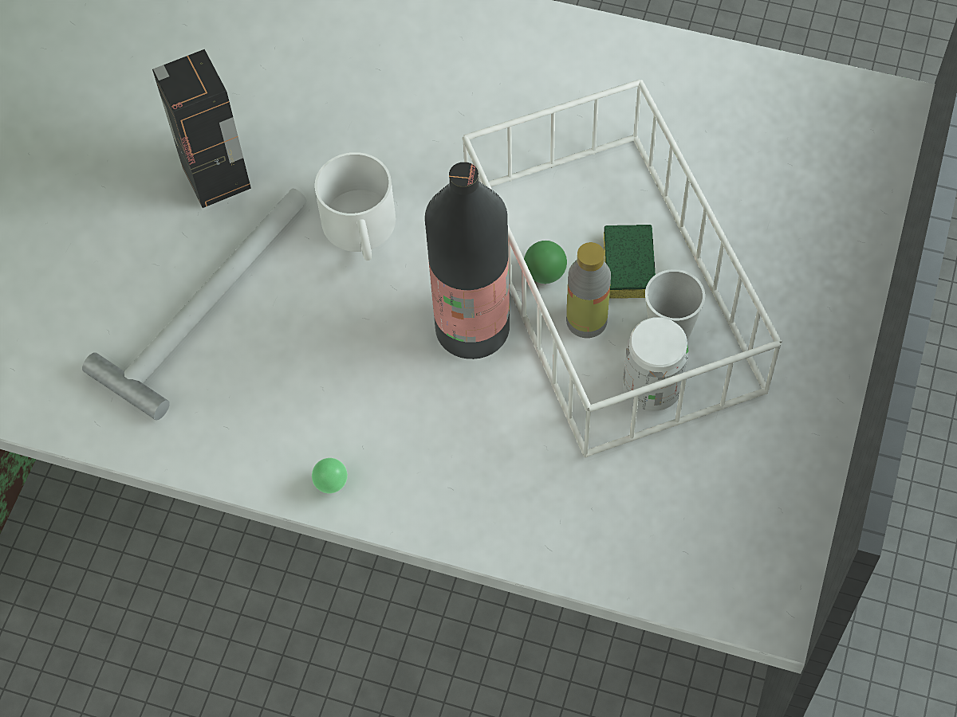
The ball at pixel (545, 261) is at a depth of 1.97m.
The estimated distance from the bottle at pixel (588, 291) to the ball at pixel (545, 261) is 0.10m.
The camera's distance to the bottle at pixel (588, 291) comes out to 1.89m.
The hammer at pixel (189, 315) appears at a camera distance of 1.98m.
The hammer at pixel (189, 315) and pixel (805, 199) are 0.76m apart.
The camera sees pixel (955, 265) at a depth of 2.94m.
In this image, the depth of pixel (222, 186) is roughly 2.06m.
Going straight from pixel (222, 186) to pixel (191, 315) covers 0.18m.
